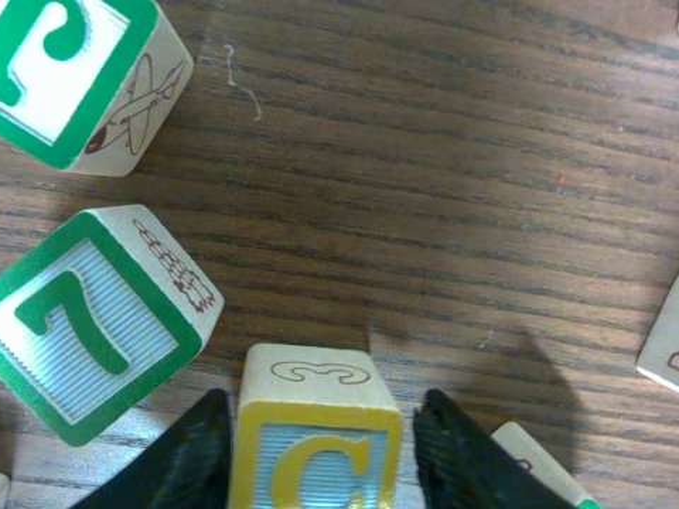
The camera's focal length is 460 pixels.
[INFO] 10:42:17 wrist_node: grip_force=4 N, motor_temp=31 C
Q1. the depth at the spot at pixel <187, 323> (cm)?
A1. 7 cm.

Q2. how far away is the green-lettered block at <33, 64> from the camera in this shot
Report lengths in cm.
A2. 7 cm.

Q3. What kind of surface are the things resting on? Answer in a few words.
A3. A brown wood-grain surface.

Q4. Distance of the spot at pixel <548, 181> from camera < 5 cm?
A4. No.

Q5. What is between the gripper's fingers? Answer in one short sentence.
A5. A toy block with a yellow border and a yellow letter is between the fingers.

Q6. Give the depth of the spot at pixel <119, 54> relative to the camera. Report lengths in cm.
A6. 7 cm.

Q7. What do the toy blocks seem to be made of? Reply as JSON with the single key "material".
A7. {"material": "wood"}

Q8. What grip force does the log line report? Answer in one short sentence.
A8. The log line reports a grip force of 4 N.

